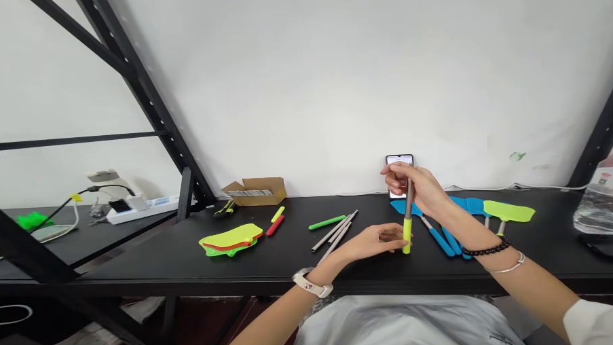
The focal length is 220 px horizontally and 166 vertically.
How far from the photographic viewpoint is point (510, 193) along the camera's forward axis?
0.511 meters

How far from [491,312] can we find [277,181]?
0.680 meters

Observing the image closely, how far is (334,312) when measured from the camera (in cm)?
38.5

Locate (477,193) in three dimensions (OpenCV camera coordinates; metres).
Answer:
(0.517, 0.079, 0.554)

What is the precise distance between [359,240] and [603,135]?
726 millimetres

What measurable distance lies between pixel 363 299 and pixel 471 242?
0.329 meters

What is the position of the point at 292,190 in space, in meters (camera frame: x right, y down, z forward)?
(-0.042, 0.080, 0.745)

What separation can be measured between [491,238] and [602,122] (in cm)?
59.9

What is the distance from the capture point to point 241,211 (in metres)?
0.697

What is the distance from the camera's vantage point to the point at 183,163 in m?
0.775

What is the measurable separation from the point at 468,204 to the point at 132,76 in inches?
35.92

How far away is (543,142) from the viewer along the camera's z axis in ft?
1.546

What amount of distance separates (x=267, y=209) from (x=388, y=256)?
1.327 ft

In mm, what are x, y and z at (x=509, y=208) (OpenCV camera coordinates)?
(473, 108, 402)

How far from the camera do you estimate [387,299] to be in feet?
1.321

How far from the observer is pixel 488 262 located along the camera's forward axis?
0.208 m

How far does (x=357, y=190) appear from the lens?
26.59 inches

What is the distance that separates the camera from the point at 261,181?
0.736 m
